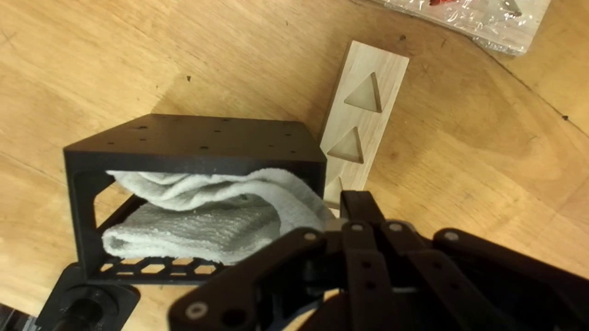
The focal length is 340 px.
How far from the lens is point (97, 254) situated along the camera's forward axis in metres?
0.197

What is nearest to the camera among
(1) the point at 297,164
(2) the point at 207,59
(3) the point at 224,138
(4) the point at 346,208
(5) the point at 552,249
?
(4) the point at 346,208

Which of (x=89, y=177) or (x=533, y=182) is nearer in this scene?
(x=89, y=177)

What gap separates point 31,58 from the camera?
276 mm

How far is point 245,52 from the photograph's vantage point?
0.286m

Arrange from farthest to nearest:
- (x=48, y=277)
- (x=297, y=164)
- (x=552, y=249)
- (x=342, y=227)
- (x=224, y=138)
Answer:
(x=552, y=249) > (x=48, y=277) > (x=224, y=138) > (x=297, y=164) > (x=342, y=227)

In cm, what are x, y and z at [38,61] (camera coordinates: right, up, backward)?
(-21.1, 8.7, -27.7)

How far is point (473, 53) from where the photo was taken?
0.301 metres

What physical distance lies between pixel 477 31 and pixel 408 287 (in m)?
0.262

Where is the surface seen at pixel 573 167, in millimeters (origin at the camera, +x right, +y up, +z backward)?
(281, 0, -342)

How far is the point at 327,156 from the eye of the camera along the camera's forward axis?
0.307m

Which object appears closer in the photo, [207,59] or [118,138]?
[118,138]

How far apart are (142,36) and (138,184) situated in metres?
0.143

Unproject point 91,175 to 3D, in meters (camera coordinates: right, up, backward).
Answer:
(-0.114, -0.005, -0.189)

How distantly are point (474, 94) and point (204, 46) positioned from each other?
24.5 centimetres

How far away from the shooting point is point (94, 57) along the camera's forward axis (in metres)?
0.279

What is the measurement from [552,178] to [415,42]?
0.203 meters

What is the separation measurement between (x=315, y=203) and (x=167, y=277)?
105mm

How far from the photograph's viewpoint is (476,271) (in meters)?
0.110

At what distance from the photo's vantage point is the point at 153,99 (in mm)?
292

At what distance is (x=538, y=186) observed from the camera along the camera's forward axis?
0.346 metres

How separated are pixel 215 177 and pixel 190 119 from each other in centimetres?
11.1

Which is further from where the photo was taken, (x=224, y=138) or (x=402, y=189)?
(x=402, y=189)
